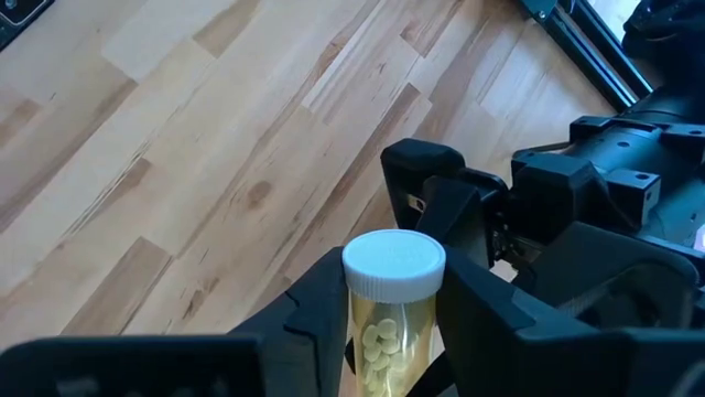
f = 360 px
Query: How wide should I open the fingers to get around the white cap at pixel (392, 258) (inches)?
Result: About 1.0 inches, judging by the image.
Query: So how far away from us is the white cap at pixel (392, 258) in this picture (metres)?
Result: 0.092 metres.
